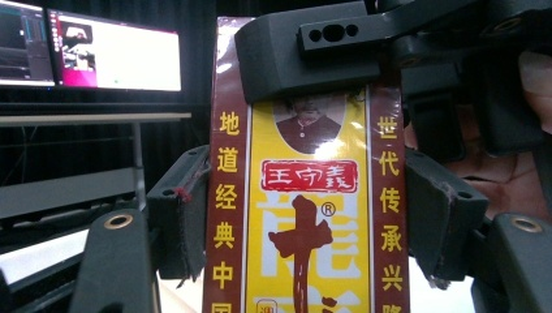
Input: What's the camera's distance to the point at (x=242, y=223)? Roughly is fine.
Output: Roughly 7 centimetres.
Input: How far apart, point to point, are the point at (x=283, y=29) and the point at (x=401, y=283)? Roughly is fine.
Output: Roughly 8 centimetres.
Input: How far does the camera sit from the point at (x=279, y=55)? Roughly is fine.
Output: Roughly 8 centimetres.
